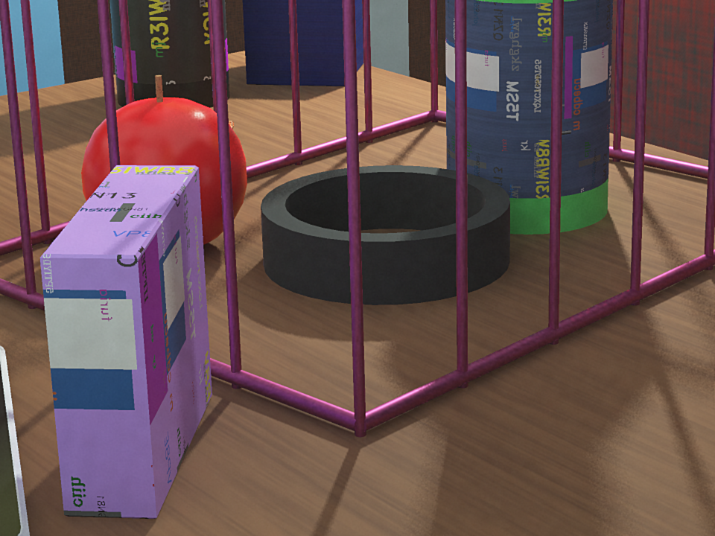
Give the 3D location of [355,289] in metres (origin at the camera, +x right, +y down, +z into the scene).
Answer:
(-0.001, 0.006, 0.498)

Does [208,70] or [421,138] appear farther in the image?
[208,70]

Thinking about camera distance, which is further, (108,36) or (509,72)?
(509,72)

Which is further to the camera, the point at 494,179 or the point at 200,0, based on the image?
the point at 200,0

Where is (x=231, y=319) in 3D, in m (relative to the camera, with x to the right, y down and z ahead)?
(-0.040, 0.016, 0.542)

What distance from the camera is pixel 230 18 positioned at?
4.026 m

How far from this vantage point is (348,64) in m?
0.476

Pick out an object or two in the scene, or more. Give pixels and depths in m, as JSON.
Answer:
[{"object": "box", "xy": [128, 339], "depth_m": 0.451}]

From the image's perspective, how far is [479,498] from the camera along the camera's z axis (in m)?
0.476

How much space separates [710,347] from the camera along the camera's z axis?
57.2 centimetres

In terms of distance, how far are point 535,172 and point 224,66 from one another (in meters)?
0.196

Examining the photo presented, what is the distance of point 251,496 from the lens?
480 millimetres

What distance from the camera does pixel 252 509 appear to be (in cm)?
47.3

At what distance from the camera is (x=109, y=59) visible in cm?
55.2

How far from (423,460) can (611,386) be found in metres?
0.078

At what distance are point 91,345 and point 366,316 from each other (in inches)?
6.70

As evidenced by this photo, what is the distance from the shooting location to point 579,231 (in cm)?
68.7

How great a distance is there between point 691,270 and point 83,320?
26.4 centimetres
